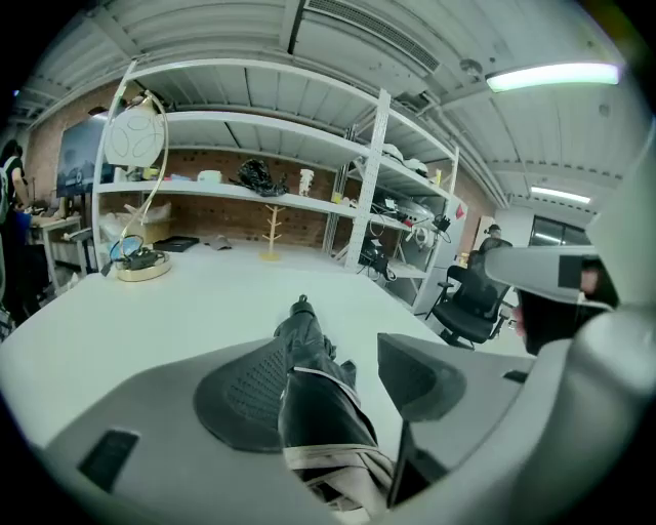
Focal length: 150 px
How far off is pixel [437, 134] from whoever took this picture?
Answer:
The distance from the camera to pixel [437, 134] is 60.3 in.
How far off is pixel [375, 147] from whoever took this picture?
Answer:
The distance from the camera to pixel [375, 147] is 34.9 in.
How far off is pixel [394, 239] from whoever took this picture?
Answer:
The distance from the camera to pixel [394, 239] is 75.3 in.
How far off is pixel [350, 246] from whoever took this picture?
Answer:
The distance from the camera to pixel [350, 246] is 42.3 in.
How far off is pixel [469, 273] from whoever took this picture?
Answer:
The distance from the camera to pixel [469, 273] is 46.9 in.
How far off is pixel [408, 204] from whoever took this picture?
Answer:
The distance from the camera to pixel [408, 204] is 52.2 in.
